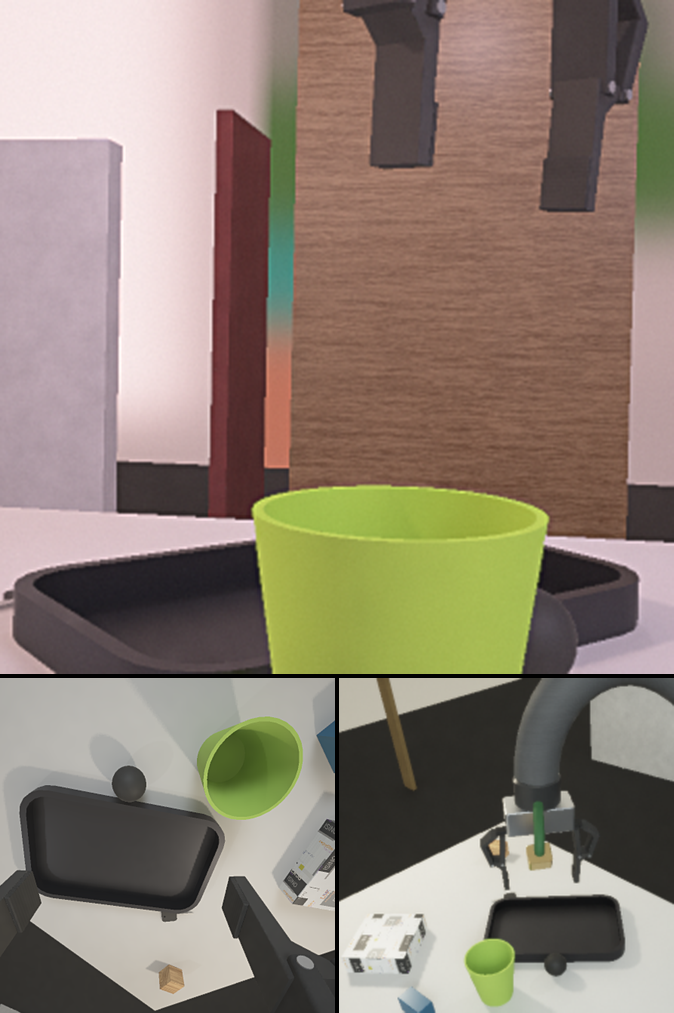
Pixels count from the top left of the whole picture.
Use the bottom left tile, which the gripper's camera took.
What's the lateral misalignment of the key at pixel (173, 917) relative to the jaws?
Right 4.9 centimetres.

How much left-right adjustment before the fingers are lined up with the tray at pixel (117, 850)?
Left 3.9 centimetres.

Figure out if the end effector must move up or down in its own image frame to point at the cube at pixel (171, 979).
Down.

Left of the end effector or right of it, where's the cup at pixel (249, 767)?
Right.

